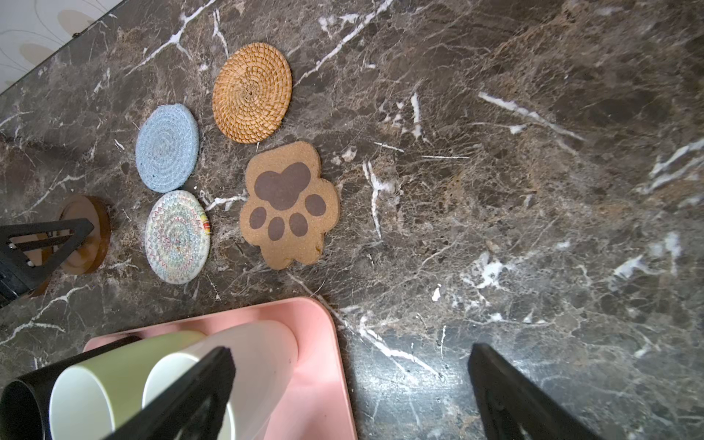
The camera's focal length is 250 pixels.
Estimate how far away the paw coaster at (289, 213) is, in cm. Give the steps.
True span ~ 12.1 cm
Edge pixels: (268, 151), (306, 264)
Apparent span = sqrt((306 - 268)**2 + (264 - 151)**2) = 119 px
Depth = focal length * true span / apparent span = 250 * 12.1 / 119 = 25.4 cm
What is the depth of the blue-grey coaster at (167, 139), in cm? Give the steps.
True span ~ 10.5 cm
Edge pixels: (167, 105), (167, 191)
Apparent span = 191 - 105 = 86 px
Depth = focal length * true span / apparent span = 250 * 10.5 / 86 = 30.5 cm
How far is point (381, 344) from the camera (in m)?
0.231
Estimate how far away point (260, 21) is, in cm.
28.5
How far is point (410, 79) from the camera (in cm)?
23.0
